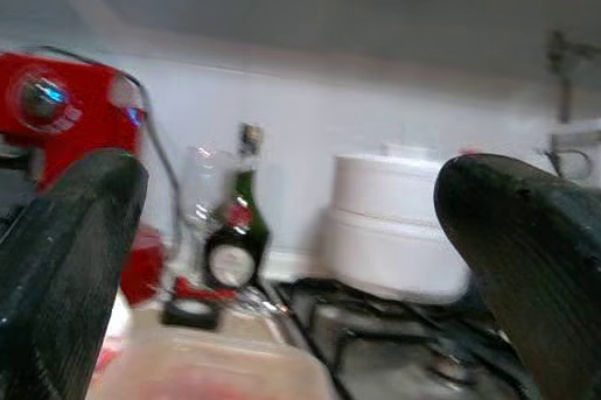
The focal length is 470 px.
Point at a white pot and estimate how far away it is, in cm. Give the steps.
Position in the image: (396, 260)
Endpoints: (390, 299), (402, 223)
Size in the image = √((402 - 390)² + (299 - 223)²) = 77 px
True size ≈ 9.3 cm
Depth = focal length · true size / size in the image = 470 · 9.3 / 77 = 56.8 cm
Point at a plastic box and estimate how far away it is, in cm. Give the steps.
Position in the image: (177, 373)
Endpoints: (104, 374), (325, 374)
Size in the image = 325 - 104 = 221 px
True size ≈ 13.8 cm
Depth = focal length · true size / size in the image = 470 · 13.8 / 221 = 29.3 cm
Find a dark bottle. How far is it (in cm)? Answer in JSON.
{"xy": [235, 246], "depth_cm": 65.2}
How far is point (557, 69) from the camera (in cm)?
88.0
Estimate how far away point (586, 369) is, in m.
0.063
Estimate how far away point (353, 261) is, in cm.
59.0
